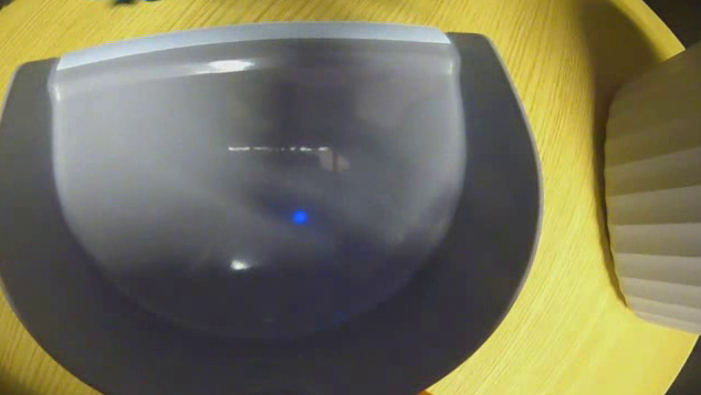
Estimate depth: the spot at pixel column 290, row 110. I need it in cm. 14 centimeters
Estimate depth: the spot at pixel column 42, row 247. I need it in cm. 9 centimeters
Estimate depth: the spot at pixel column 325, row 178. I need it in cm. 15 centimeters
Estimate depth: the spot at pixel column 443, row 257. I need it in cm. 15 centimeters
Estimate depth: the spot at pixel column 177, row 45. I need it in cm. 12 centimeters
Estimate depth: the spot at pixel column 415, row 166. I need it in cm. 16 centimeters
